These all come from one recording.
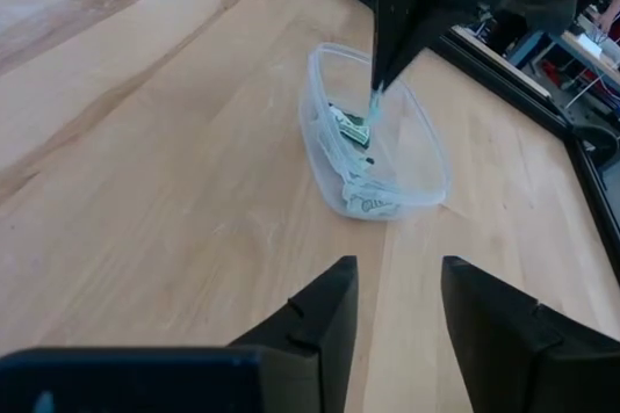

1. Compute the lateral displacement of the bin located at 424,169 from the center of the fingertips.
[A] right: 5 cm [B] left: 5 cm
A
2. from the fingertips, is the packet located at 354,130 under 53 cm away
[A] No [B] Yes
B
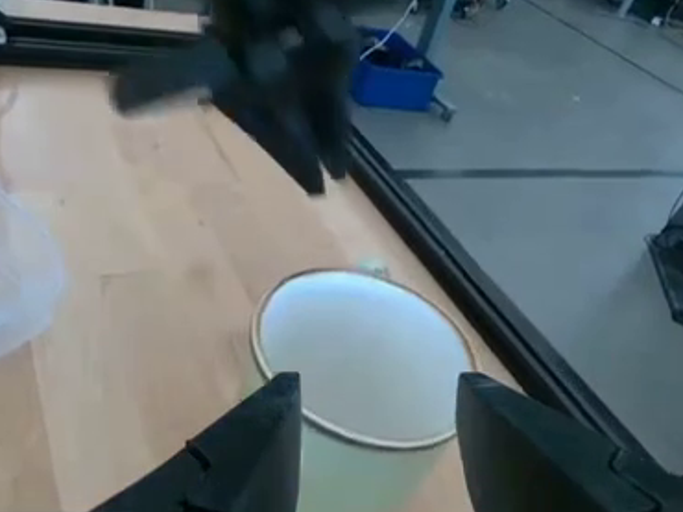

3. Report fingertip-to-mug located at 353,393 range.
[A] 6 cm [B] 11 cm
B
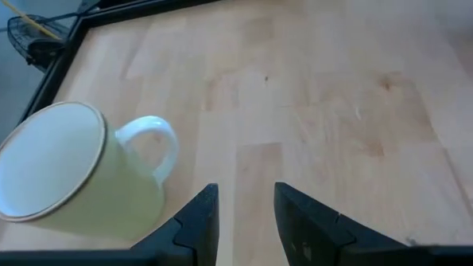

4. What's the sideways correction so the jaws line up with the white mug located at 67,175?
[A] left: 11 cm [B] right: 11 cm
A
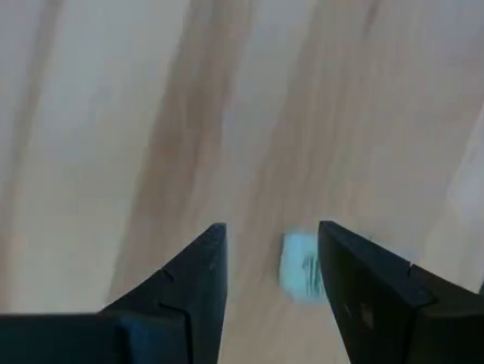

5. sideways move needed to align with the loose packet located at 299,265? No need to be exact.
Right: 2 cm.
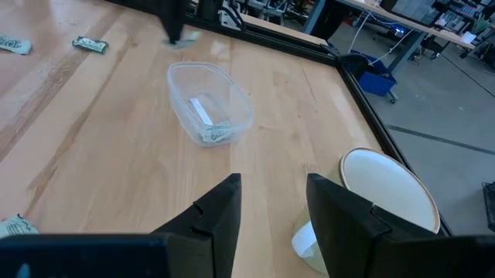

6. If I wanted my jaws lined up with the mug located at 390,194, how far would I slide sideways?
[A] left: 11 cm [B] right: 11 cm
B
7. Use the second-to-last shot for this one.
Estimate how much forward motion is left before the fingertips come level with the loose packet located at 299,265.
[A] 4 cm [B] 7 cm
A
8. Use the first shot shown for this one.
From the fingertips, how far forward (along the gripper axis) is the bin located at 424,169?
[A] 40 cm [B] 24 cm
B
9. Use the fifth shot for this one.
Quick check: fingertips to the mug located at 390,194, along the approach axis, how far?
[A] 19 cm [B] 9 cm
B
